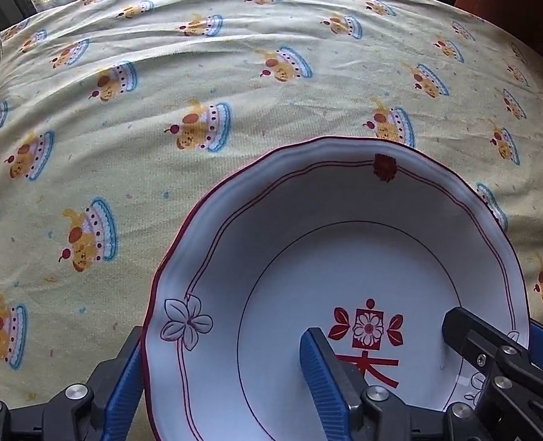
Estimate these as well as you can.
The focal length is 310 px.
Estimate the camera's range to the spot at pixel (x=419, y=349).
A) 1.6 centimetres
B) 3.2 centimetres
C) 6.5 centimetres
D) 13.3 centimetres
D)
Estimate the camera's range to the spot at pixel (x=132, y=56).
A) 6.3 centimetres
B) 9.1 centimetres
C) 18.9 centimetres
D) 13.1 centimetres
C)
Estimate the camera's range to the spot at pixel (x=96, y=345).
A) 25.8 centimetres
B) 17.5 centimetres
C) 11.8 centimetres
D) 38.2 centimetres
C)
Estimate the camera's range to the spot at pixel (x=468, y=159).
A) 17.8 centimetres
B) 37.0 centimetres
A)
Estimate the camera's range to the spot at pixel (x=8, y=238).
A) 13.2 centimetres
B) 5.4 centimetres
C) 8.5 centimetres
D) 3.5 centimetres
A)
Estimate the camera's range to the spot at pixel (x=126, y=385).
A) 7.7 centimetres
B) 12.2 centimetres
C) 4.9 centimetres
A)
